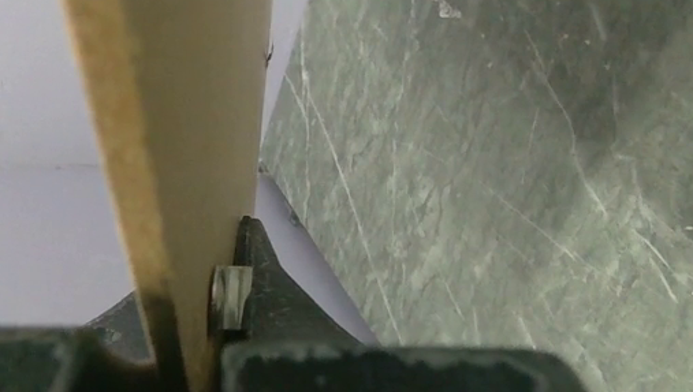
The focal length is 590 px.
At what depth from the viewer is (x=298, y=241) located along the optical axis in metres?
0.664

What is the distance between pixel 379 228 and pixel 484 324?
134 millimetres

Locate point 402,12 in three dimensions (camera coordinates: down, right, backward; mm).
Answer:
(-158, 46, -510)

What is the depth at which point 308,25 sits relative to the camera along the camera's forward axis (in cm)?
63.6

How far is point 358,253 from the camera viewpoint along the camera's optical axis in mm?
570

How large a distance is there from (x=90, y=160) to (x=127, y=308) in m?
0.609

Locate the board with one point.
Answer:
[157, 32]

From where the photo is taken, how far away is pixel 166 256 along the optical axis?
6.2cm

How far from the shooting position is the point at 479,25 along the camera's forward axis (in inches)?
17.38

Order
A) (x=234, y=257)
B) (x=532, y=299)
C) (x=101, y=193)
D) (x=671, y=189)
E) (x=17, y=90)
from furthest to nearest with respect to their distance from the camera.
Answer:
(x=101, y=193) > (x=17, y=90) > (x=532, y=299) > (x=671, y=189) > (x=234, y=257)

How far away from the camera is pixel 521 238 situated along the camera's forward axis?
417 mm

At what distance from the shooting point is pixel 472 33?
44.7cm

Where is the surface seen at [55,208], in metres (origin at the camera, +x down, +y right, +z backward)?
(0.013, -0.297, -0.567)

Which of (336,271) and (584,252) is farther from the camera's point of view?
(336,271)

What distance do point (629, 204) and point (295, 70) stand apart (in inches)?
15.72

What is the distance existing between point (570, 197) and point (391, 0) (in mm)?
239

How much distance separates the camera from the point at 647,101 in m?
0.346

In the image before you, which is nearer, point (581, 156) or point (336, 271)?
point (581, 156)
